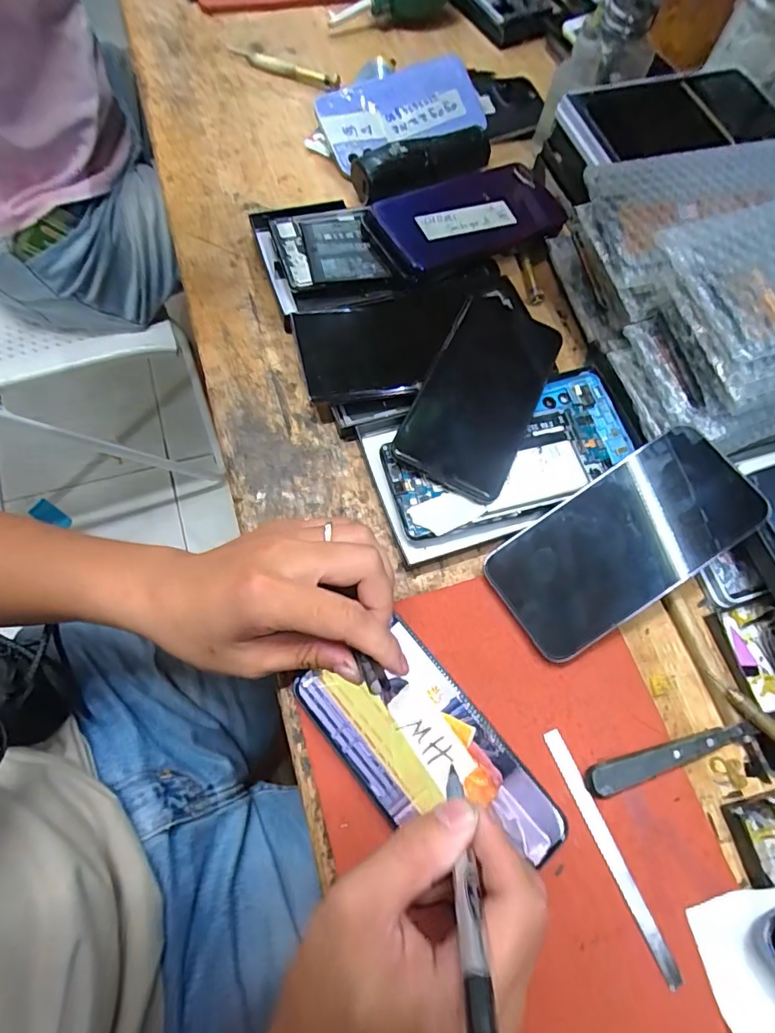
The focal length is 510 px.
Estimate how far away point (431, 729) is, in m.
0.277
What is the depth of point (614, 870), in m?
0.276
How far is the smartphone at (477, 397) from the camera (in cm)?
35.0
